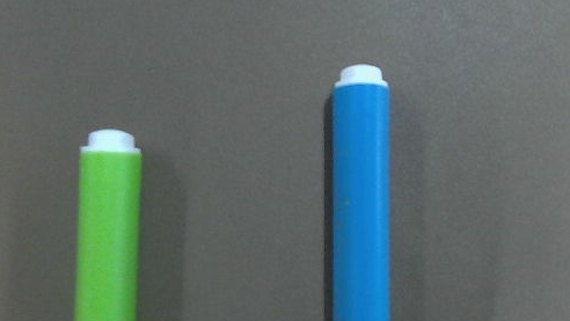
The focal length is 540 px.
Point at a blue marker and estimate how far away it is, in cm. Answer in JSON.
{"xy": [360, 89], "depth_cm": 14.6}
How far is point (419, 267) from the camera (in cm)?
15.6
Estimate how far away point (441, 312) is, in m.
0.156
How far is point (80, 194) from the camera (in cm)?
14.3
